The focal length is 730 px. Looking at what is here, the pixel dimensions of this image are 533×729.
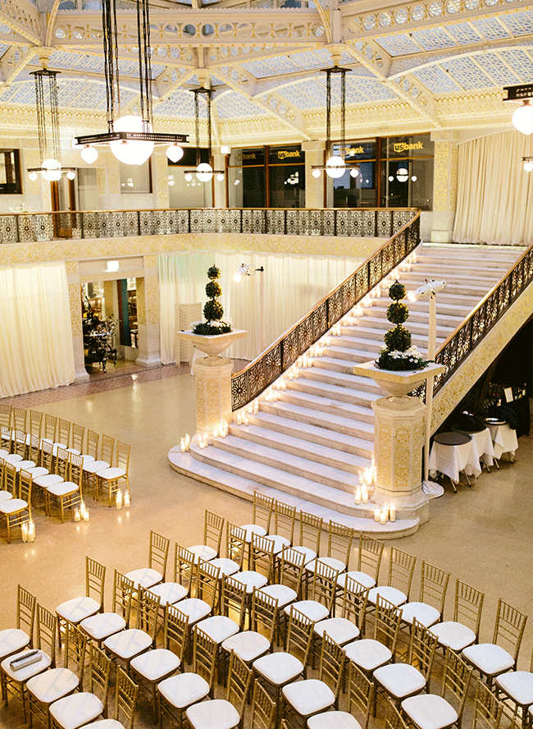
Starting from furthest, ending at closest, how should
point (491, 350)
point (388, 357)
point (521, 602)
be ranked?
point (491, 350), point (388, 357), point (521, 602)

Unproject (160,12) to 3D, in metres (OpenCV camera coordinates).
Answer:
(-1.79, -5.93, 12.34)

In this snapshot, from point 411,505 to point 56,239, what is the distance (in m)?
11.2

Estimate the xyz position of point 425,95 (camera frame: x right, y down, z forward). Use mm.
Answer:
(3414, -5779, 15750)

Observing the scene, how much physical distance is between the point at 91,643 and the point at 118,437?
7.46 m

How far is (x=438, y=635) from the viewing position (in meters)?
6.42

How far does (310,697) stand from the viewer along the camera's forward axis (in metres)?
5.64

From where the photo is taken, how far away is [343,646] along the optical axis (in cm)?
640

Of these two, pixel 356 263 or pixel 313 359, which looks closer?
pixel 313 359

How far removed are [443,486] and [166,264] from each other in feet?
36.0

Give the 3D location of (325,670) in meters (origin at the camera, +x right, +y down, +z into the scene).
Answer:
(0.49, 2.51, 6.01)

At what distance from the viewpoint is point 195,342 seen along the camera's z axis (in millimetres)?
12445

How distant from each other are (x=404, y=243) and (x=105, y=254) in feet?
24.5

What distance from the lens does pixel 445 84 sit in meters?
15.2

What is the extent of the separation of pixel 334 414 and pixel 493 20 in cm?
703

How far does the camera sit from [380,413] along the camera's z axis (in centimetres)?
980

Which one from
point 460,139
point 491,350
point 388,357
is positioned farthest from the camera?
point 460,139

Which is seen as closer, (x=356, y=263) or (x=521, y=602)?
(x=521, y=602)

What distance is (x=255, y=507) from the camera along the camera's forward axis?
31.7 ft

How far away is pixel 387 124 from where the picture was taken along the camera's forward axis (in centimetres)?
1752

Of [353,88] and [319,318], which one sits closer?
[319,318]

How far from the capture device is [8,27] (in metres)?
12.4

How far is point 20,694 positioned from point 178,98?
1614 cm
